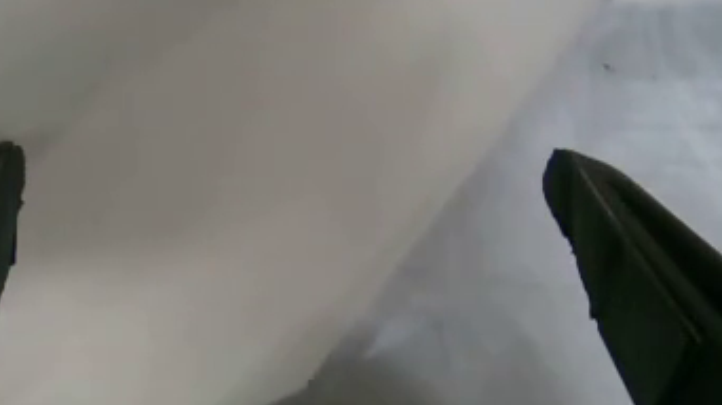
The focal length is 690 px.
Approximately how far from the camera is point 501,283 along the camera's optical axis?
691 millimetres

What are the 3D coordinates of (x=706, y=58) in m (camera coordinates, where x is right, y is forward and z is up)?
(0.301, 0.673, 0.130)

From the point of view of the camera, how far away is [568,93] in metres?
0.697

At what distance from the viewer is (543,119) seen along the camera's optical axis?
0.701 m

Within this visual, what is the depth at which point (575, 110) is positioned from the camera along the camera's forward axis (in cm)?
69.4

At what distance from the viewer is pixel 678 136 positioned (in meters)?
0.671

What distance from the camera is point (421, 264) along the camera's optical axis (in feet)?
2.340

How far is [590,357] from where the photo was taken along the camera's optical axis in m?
0.668

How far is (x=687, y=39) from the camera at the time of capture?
67.7cm

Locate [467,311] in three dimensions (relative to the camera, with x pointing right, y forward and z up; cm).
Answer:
(9.8, 69.5, -10.4)

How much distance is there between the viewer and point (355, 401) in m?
0.709
